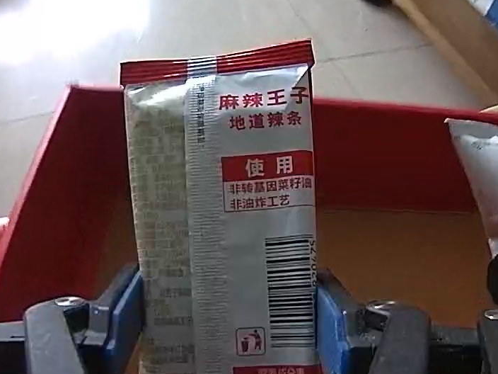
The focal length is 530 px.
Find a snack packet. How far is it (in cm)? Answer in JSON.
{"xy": [226, 202], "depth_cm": 13.8}
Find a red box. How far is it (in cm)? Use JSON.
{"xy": [400, 160], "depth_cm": 25.1}
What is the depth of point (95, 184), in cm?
26.0
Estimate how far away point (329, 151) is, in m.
0.251
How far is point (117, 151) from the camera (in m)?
0.258
